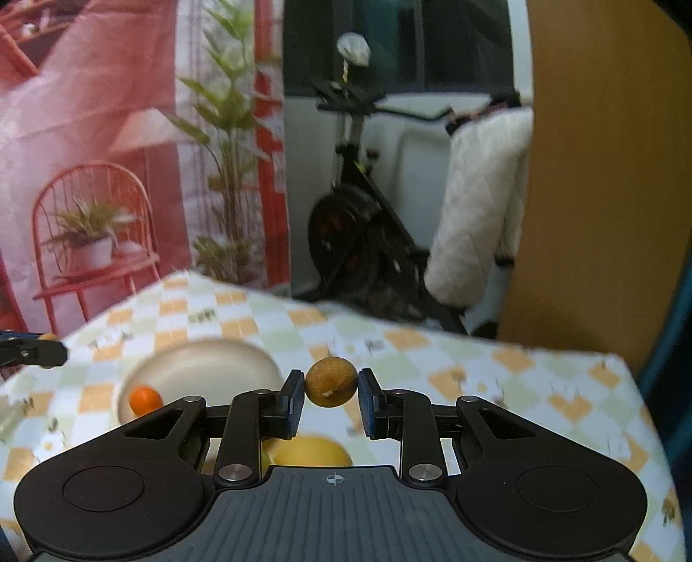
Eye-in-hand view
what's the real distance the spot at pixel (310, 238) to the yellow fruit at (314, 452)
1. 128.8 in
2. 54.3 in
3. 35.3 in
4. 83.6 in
2
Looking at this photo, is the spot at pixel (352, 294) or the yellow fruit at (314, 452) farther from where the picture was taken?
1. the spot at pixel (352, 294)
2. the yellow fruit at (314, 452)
1
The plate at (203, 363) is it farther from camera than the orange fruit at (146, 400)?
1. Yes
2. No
1
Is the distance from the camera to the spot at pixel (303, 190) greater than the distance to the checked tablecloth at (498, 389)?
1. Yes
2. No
1
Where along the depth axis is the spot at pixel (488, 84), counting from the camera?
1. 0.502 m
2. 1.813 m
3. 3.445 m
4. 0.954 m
4
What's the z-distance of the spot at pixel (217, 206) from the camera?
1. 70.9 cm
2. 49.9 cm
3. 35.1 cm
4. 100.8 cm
4
